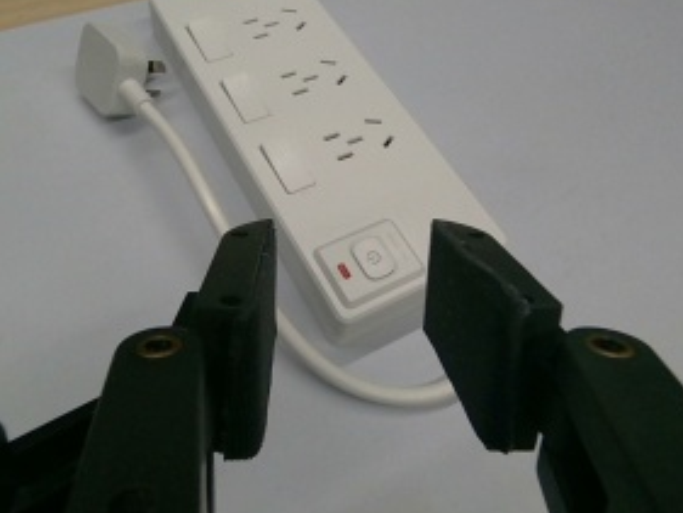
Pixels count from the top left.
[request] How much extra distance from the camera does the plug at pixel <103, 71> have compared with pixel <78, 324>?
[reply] 3.4 cm
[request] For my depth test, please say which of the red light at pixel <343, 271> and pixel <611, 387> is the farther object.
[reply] the red light at pixel <343, 271>
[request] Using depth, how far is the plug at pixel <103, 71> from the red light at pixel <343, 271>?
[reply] 15.2 cm
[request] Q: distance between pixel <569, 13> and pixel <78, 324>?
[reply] 36.0 cm
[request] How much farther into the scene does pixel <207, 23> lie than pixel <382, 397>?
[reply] 6.6 cm
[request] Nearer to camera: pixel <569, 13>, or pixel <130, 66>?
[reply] pixel <130, 66>
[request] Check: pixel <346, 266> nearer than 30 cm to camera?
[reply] yes
